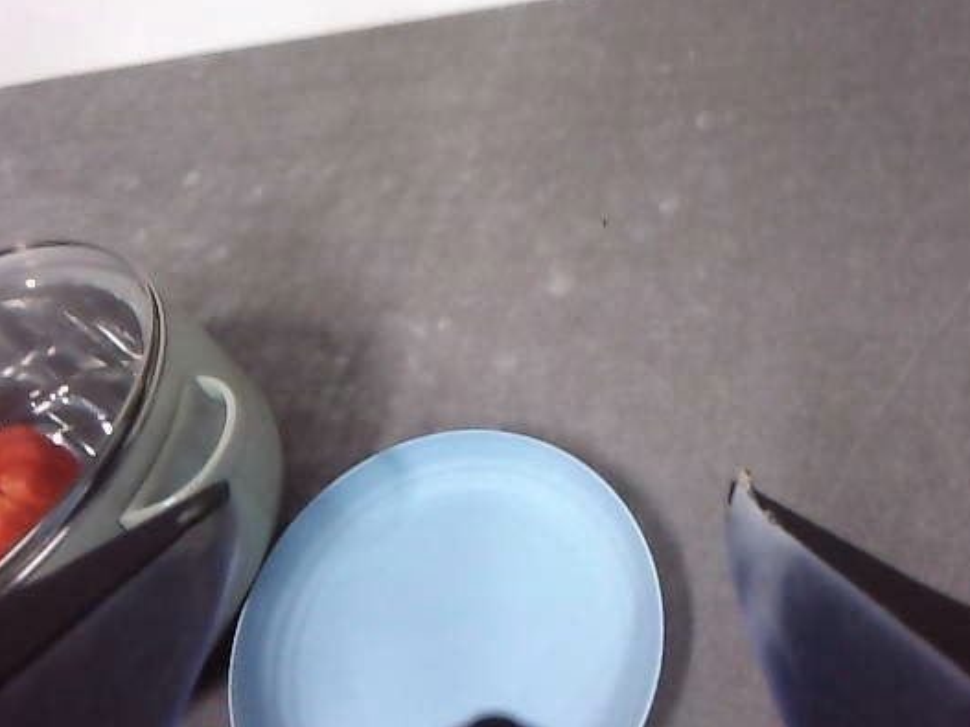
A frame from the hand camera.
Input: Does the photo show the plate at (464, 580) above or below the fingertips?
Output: below
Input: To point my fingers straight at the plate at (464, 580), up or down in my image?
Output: down
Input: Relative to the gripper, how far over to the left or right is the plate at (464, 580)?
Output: left by 0.8 cm
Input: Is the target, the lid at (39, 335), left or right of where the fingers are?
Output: left
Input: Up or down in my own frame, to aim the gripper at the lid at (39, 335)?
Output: down
